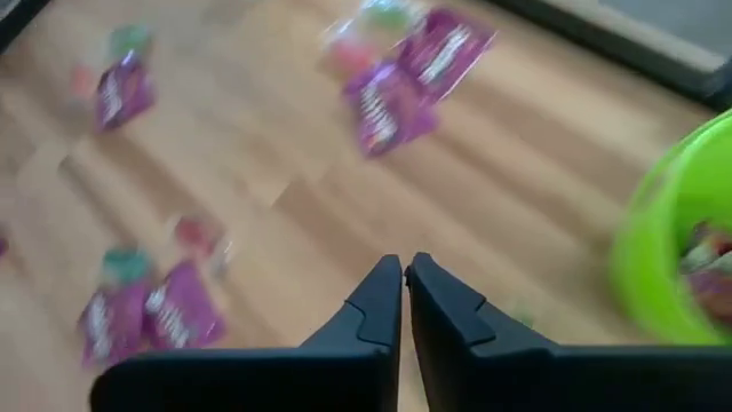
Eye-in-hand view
| Fingers up or down in cam image for the bright lime green plastic bucket at (667, 314) | down |
| Fingers up or down in cam image for the magenta packet at (446, 44) | up |
| Fingers up or down in cam image for the purple packet at (392, 109) | up |
| Fingers up or down in cam image for the magenta-purple candy packet at (126, 95) | up |
| the magenta packet at (446, 44) axial distance ahead of gripper | 10.8 in |
| the purple packet at (392, 109) z-depth | 13.2 in |
| the magenta-purple candy packet at (126, 95) horizontal side vs hand | left |
| gripper advance to level with the magenta-purple candy packet at (126, 95) | 13.4 in |
